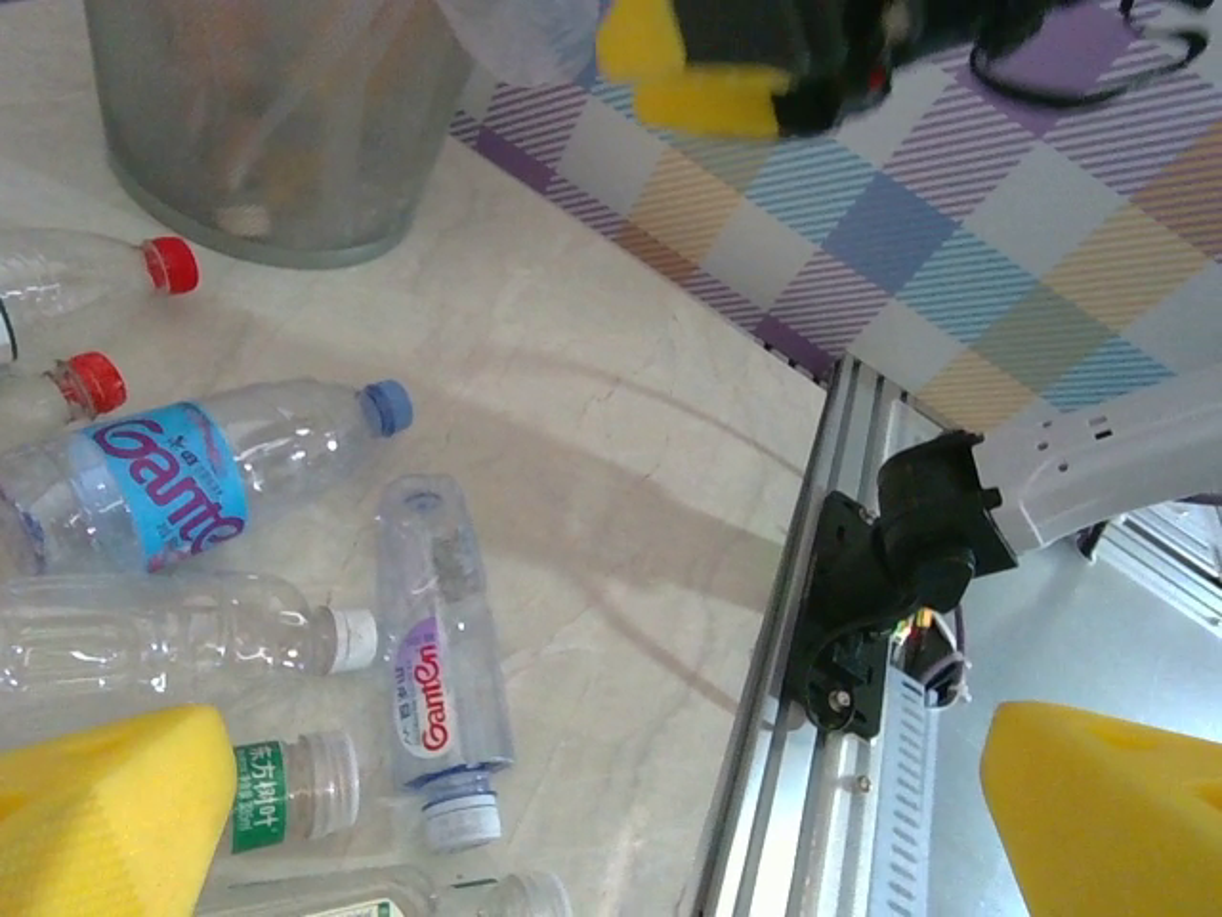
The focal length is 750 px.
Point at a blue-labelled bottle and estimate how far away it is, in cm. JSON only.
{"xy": [451, 736], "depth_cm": 32.4}
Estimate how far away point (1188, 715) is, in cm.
65.2
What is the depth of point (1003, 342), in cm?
71.3
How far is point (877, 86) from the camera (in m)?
0.267
